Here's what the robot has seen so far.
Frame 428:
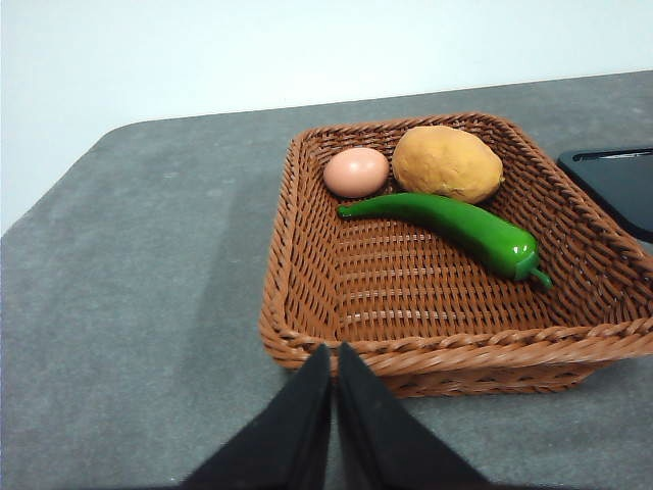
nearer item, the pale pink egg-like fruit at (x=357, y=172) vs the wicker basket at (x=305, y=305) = wicker basket
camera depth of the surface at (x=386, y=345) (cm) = 20
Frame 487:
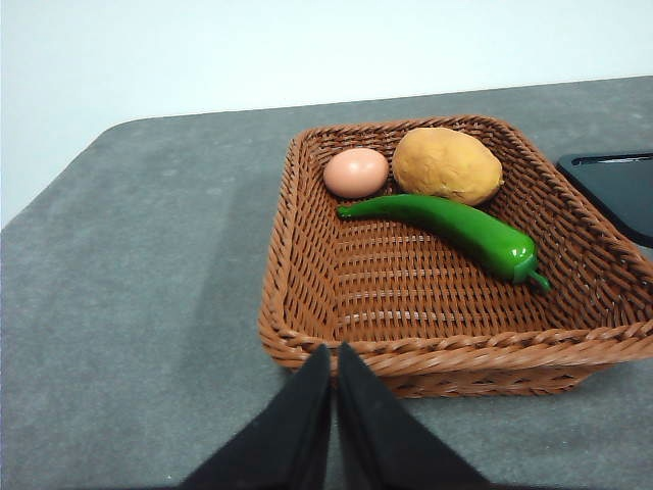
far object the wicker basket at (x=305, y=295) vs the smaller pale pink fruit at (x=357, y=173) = smaller pale pink fruit
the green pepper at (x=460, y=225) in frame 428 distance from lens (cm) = 32
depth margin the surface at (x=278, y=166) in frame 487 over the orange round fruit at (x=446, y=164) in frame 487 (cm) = 16
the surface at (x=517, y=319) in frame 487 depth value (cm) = 28
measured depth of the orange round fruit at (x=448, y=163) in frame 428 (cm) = 36
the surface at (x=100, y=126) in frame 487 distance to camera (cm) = 70
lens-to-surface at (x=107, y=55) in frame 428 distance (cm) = 64
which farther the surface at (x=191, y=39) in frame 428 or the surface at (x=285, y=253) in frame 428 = surface at (x=191, y=39) in frame 428
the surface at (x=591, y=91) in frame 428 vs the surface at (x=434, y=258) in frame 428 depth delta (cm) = 32
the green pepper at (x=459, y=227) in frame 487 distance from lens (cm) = 32
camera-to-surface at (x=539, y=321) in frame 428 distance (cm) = 28
